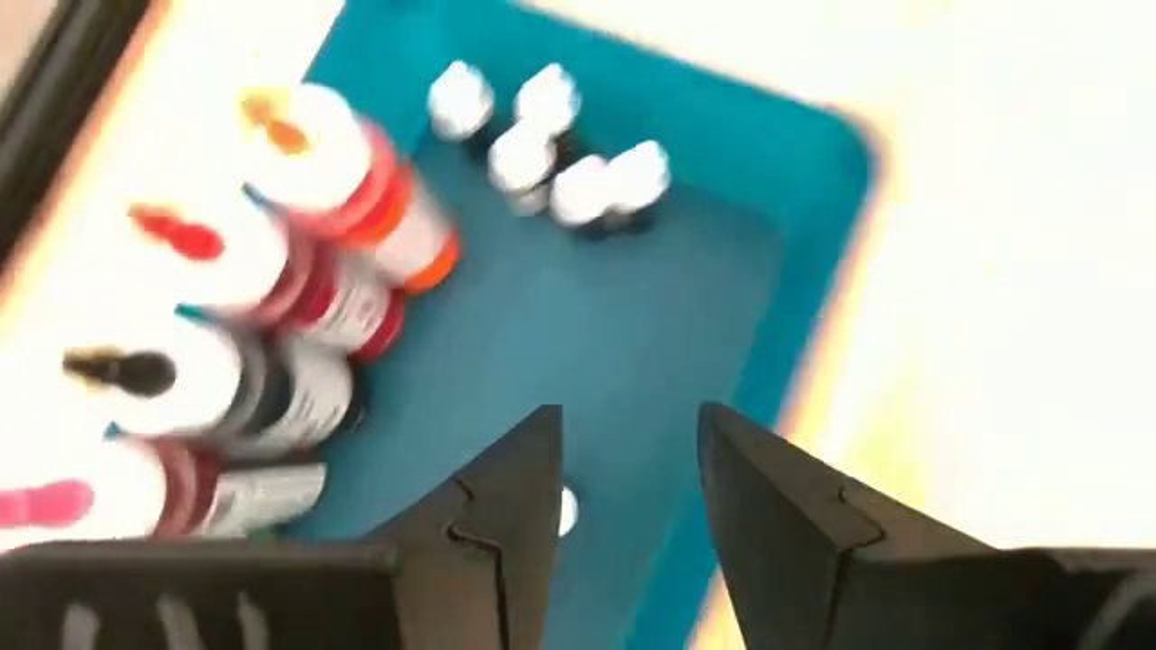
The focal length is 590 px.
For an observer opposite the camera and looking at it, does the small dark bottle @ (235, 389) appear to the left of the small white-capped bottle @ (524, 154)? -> no
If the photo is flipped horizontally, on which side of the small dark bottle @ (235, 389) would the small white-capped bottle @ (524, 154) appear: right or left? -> left
